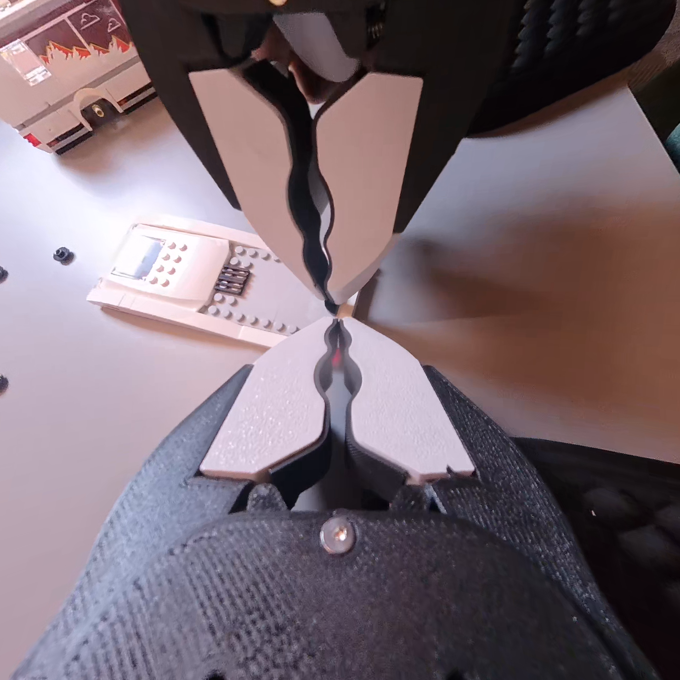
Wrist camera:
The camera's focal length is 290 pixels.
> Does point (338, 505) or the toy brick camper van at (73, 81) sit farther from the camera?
The toy brick camper van at (73, 81).
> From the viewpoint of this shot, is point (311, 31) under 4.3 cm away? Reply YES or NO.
NO.
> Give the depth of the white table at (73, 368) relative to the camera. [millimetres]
167 mm.
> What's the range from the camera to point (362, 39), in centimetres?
6.3 cm.
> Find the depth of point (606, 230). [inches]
6.0 in.
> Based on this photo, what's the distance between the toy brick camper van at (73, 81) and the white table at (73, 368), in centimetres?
21.6 cm.
